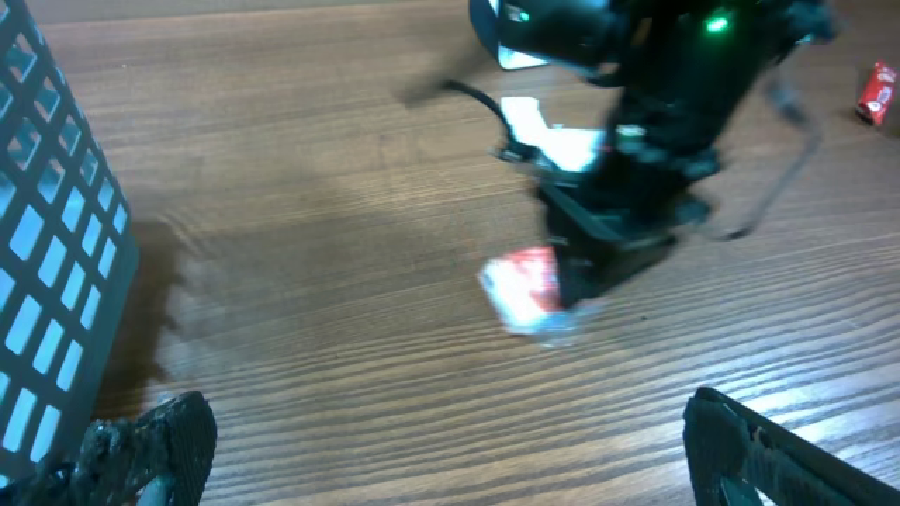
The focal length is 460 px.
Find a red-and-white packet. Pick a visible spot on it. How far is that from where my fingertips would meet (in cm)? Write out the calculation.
Where the fingertips would meet: pixel (447, 415), depth ≈ 9.5 cm
Red-and-white packet: pixel (516, 276), depth ≈ 35.7 cm
Ahead = object depth - fingertip depth = 35.7 - 9.5 = 26.2 cm
Right of the fingertips ≈ 5.2 cm
Down from the fingertips ≈ -1.7 cm
Total distance = √(ahead² + right² + down²) = √(26.2² + 5.2² + (-1.7)²) = 26.8 cm
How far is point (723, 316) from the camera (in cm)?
34.8
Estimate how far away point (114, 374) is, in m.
0.29
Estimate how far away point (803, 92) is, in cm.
55.2
